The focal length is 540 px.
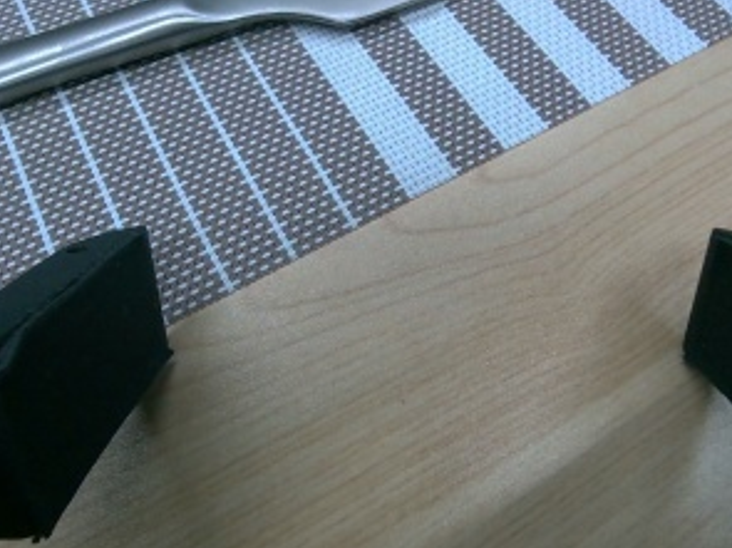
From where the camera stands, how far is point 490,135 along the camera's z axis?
4.34 inches

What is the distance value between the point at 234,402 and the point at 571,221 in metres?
0.071

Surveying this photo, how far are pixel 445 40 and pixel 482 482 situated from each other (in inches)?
3.63

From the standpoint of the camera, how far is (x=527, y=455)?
8.8cm

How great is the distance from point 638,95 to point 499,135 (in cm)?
3.3

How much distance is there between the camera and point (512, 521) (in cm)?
8.4

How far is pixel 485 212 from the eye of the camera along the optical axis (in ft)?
0.341

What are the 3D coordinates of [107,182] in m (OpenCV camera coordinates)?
(-0.051, -0.018, 0.108)

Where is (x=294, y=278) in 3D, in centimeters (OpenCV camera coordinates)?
(-1.3, 0.1, 10.0)

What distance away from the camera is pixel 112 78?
118mm

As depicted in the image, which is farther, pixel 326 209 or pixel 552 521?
pixel 326 209

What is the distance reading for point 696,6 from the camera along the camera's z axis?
122 mm

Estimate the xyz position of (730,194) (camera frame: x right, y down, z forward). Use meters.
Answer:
(0.074, -0.016, 0.104)

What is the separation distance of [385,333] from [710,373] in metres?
0.054

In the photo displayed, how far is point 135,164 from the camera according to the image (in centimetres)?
11.0

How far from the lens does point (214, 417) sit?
91 mm

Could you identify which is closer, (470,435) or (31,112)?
(470,435)

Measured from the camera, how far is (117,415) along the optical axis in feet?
0.244

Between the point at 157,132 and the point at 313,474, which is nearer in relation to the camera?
the point at 313,474

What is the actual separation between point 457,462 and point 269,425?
0.032 m
